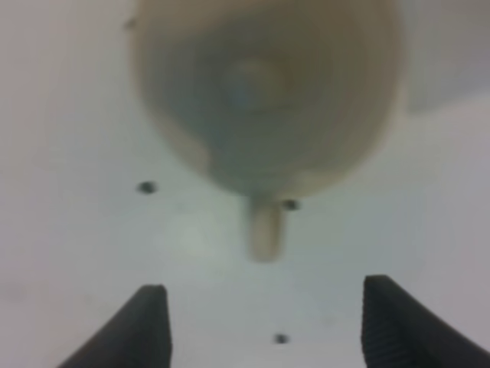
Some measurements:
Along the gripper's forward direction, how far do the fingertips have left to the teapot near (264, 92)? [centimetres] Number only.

11.1

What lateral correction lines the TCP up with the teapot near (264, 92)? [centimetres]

0.9 right

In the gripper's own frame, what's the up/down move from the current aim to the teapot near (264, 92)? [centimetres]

3.1 up

